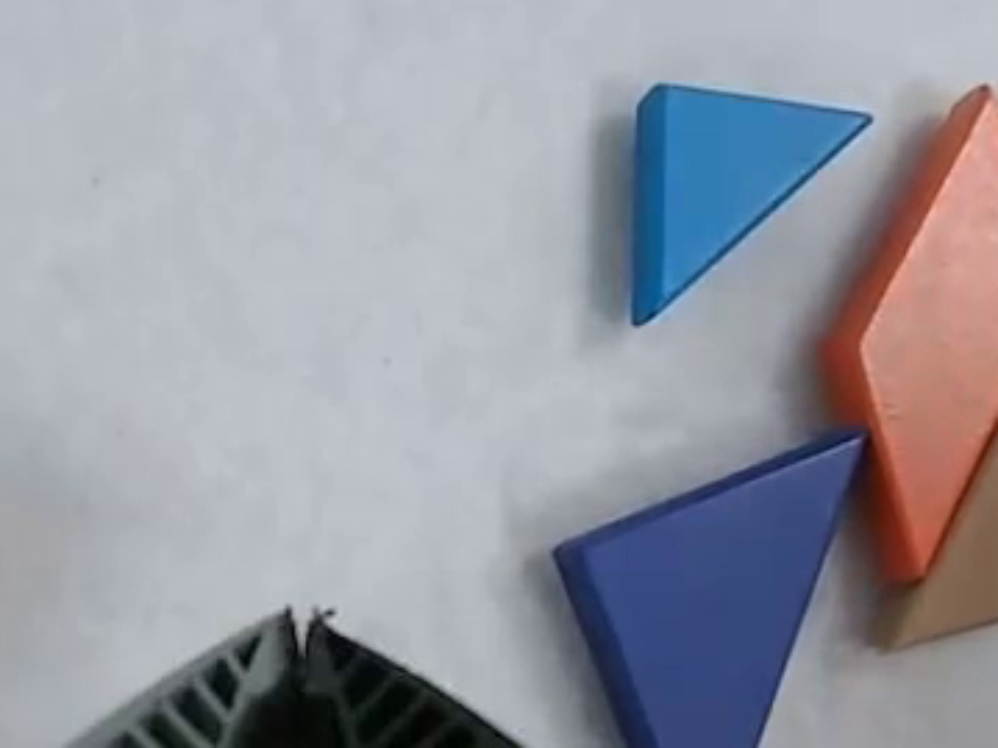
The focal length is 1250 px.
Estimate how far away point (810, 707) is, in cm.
17.4
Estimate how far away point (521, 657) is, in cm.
16.7
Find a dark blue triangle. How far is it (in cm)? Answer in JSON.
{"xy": [690, 590], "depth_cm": 16.4}
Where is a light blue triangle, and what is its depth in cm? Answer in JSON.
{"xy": [721, 159], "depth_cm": 17.4}
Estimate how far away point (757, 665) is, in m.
0.164
